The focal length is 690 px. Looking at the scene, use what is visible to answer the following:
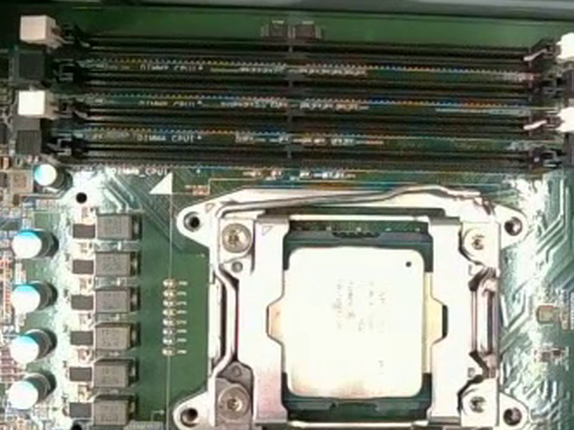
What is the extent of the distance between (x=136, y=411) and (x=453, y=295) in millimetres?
99

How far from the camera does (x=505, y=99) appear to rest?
205 mm

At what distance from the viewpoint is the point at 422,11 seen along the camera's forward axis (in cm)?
20.9

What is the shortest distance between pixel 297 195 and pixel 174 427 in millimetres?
77

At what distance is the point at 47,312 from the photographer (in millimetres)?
202

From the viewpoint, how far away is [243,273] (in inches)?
7.85

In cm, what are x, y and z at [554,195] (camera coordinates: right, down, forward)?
(8.2, -0.6, 20.7)

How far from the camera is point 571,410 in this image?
20.4 cm

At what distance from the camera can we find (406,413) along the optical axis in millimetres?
198

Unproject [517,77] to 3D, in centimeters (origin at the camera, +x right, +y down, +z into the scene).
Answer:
(7.0, -4.2, 20.7)

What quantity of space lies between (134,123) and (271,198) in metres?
0.045

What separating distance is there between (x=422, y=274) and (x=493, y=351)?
31 mm

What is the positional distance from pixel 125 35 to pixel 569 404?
0.568 feet

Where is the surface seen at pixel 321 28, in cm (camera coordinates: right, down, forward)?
(1.1, -5.6, 20.9)

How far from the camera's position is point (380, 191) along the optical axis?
0.672 ft

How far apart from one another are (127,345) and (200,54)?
8.7 centimetres

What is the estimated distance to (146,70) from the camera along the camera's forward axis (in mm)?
205

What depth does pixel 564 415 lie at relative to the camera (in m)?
0.204
